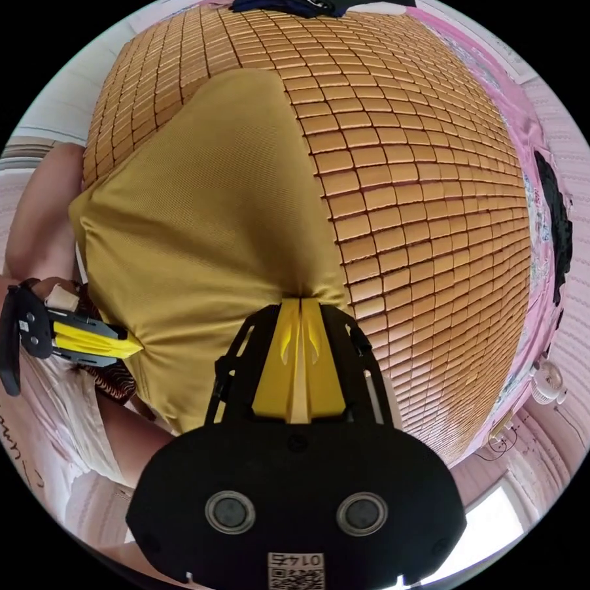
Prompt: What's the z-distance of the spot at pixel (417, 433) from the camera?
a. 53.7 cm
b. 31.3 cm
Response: b. 31.3 cm

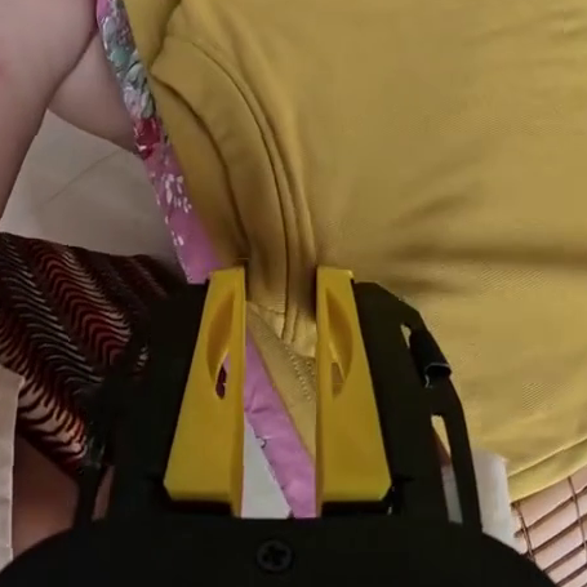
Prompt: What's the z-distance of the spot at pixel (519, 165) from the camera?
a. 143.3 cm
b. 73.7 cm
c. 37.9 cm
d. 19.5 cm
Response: d. 19.5 cm

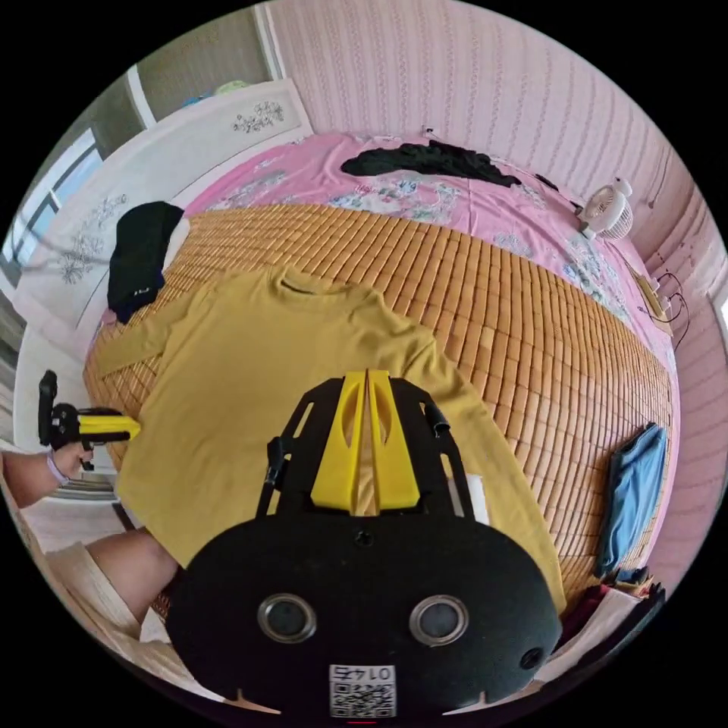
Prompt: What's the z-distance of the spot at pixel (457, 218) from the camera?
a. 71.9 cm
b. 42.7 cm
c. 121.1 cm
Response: b. 42.7 cm

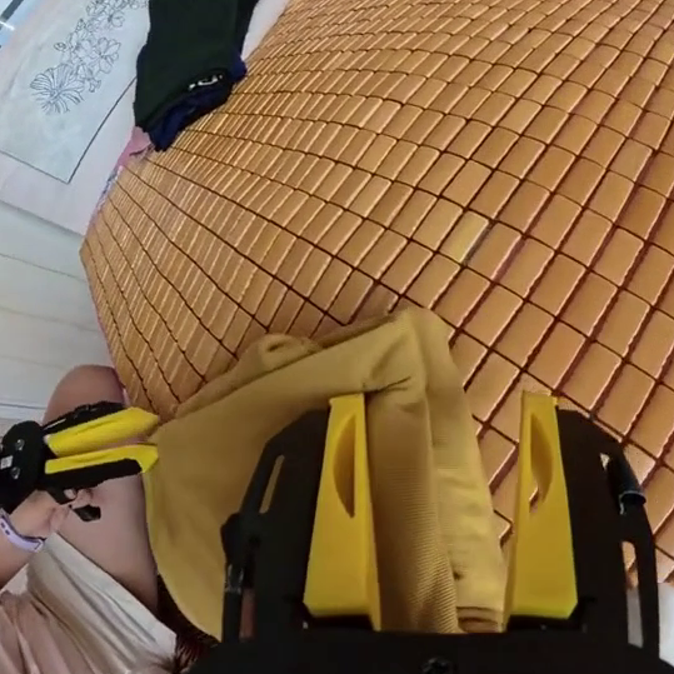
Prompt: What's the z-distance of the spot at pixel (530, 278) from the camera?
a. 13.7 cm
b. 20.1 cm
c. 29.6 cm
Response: b. 20.1 cm

